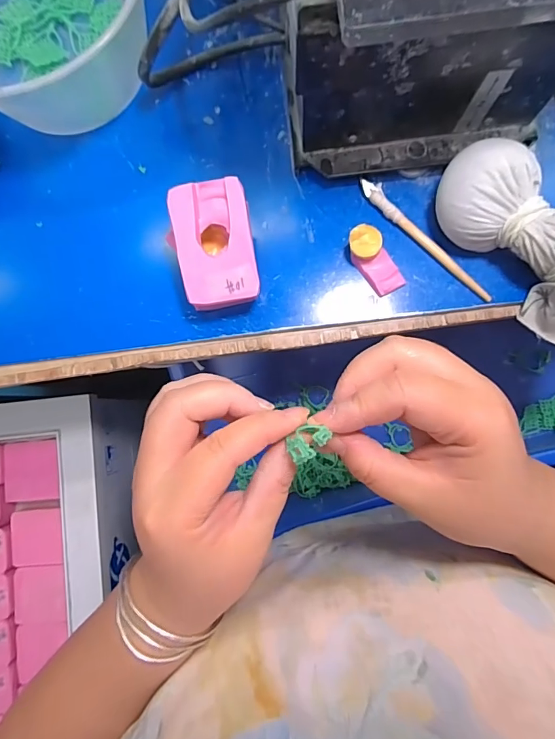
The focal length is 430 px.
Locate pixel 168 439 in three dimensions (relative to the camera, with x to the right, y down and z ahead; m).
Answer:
(-0.047, 0.030, 0.186)

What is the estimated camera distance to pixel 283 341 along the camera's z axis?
29.5 cm

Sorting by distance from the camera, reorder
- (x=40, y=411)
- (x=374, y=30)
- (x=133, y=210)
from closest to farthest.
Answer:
(x=374, y=30)
(x=133, y=210)
(x=40, y=411)

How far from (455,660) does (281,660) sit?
0.271ft

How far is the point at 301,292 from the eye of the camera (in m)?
0.292

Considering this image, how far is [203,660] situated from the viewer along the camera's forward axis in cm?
22.8

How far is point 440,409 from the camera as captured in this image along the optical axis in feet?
0.551

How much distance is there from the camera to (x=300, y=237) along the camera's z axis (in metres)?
0.297

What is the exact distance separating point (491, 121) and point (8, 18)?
34.6cm

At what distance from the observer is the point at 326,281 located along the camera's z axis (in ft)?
0.963

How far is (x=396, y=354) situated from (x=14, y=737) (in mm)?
318

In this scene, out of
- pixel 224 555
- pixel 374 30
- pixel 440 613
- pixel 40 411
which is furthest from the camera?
pixel 40 411

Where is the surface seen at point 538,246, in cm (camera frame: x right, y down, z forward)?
(15.1, -7.1, 24.9)

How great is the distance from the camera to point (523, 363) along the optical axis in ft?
1.357

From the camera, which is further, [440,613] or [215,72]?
[215,72]

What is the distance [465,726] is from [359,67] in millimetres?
302

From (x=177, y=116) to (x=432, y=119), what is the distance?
0.577 ft

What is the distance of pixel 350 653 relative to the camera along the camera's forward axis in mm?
217

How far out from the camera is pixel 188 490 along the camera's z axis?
176 millimetres

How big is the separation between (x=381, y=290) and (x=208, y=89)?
192 mm

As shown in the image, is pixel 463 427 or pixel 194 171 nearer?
pixel 463 427

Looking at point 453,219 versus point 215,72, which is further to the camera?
point 215,72

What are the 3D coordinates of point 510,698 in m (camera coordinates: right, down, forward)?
(0.098, 0.138, 0.181)
